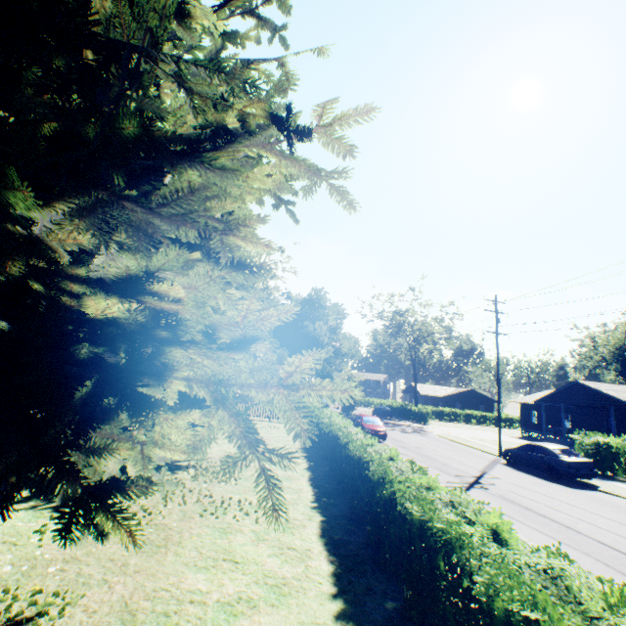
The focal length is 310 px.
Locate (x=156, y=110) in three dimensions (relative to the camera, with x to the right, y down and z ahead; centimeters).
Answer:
(-140, -182, 281)

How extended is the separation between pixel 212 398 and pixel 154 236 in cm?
182

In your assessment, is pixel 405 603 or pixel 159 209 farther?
pixel 405 603

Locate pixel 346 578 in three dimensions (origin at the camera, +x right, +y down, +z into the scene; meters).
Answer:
(0.62, 4.90, 5.78)

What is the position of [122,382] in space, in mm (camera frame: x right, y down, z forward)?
(-1810, 666, 2979)

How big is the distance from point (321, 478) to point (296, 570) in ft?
20.9

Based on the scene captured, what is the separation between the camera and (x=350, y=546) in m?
7.00

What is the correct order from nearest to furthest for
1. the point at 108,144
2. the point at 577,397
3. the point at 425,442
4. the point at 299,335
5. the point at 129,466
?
the point at 108,144
the point at 129,466
the point at 425,442
the point at 577,397
the point at 299,335

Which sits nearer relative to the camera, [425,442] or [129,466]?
[129,466]

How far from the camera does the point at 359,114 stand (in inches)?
153

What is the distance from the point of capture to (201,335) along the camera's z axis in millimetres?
2955

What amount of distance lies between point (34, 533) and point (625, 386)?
4228cm

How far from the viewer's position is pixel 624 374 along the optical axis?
176 ft

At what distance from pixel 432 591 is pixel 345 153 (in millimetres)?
6099

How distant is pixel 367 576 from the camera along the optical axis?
591 centimetres

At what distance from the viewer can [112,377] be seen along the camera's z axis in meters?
3.00

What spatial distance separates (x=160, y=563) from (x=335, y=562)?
327 cm

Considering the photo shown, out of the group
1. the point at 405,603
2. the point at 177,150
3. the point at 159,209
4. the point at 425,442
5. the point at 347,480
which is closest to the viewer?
the point at 159,209

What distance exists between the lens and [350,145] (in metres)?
3.83

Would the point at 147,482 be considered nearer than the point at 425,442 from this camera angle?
Yes

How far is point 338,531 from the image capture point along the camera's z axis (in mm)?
7664

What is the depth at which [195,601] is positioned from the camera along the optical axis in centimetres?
477

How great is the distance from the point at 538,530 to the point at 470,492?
10.9 feet
